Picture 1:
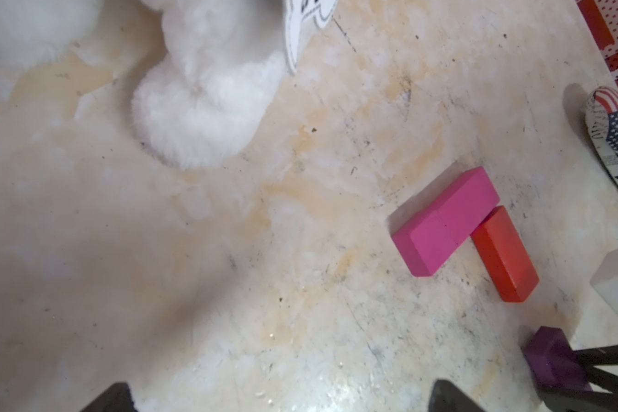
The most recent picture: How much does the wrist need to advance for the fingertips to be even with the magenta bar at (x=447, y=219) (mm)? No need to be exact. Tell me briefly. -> That'd be 115 mm.
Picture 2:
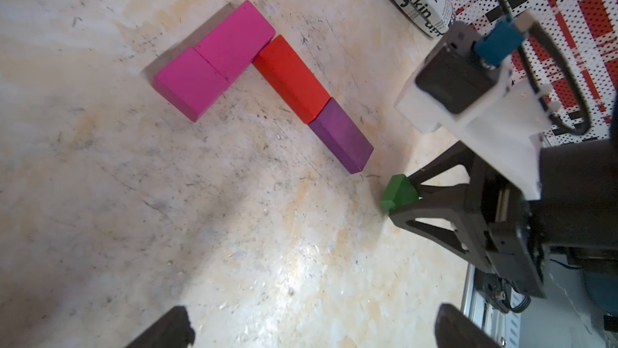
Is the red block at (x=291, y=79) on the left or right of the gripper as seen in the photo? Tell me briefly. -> Going by the photo, left.
